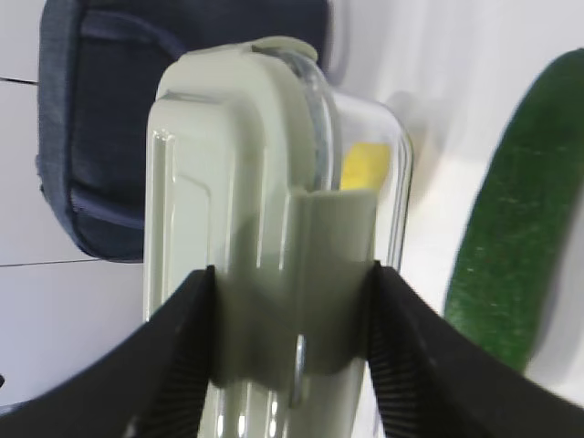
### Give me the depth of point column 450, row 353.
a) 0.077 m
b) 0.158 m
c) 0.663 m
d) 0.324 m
a) 0.077 m

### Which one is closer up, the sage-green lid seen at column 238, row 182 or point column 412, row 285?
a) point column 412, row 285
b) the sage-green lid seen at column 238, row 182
b) the sage-green lid seen at column 238, row 182

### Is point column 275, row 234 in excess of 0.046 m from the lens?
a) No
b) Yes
b) Yes

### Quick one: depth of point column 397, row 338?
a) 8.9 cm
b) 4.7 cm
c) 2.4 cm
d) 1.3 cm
a) 8.9 cm

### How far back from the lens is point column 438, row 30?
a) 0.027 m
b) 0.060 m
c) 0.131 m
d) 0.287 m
d) 0.287 m

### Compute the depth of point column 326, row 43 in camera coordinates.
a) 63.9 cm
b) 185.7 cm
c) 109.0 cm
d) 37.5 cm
d) 37.5 cm

